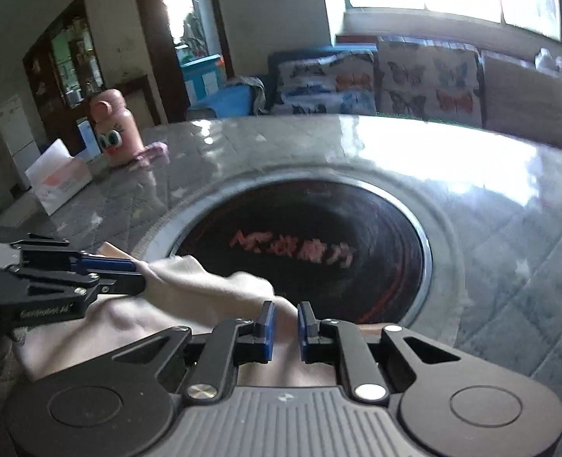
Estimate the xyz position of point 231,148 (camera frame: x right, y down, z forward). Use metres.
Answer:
(-0.081, -0.131, 0.450)

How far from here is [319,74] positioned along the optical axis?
1548mm

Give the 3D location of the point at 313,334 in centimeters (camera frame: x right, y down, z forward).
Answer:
(1.1, 3.6, 9.4)

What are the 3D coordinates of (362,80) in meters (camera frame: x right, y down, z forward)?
(0.474, -0.872, 1.477)

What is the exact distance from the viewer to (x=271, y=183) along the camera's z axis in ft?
1.117

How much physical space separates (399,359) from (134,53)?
3085 millimetres

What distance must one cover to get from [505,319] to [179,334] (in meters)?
0.205

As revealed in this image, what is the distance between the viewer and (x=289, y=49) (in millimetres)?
1740

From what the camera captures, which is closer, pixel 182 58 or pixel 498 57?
pixel 498 57

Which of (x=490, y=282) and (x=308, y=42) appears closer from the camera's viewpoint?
(x=490, y=282)

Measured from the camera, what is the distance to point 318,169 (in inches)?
13.70

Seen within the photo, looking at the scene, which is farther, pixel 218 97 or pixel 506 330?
pixel 218 97

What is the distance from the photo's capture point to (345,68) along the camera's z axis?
4.871 feet

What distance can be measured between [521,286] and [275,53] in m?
2.021

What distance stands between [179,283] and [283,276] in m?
0.081

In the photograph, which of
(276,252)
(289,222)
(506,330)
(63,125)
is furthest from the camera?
(63,125)

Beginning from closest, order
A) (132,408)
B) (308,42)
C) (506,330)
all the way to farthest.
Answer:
(132,408) → (506,330) → (308,42)

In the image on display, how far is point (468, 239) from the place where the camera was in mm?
215

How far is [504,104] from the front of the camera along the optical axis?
1135 millimetres

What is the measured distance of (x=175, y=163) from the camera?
44.6 centimetres

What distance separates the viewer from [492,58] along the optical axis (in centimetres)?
107.6

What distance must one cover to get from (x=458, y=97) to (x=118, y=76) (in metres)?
3.051

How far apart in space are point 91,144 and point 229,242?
4658 mm
